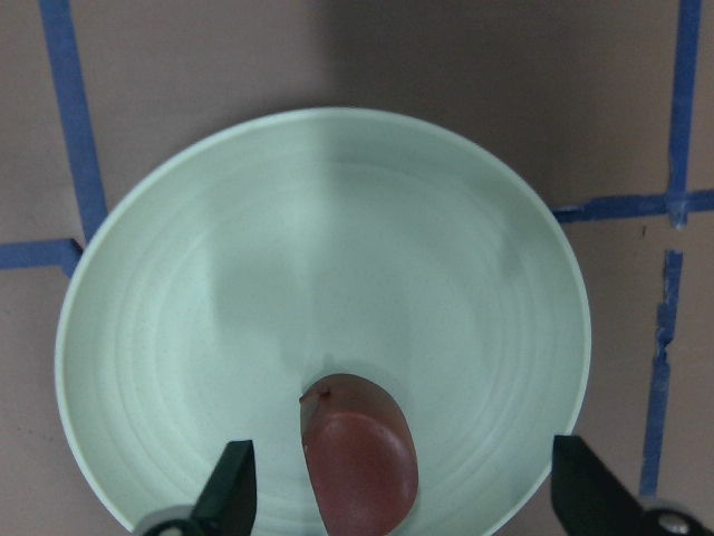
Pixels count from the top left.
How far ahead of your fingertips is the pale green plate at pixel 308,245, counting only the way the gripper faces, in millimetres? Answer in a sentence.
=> The gripper's remaining advance to be level with the pale green plate at pixel 308,245 is 49 millimetres.
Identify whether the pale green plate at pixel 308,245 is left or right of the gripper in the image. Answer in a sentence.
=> With the gripper as reference, the pale green plate at pixel 308,245 sits to the left.
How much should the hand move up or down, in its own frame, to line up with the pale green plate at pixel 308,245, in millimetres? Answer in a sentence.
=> The up/down move of the end effector in its own frame that lines it up with the pale green plate at pixel 308,245 is 62 millimetres up.
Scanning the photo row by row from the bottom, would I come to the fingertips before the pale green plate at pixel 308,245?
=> Yes.
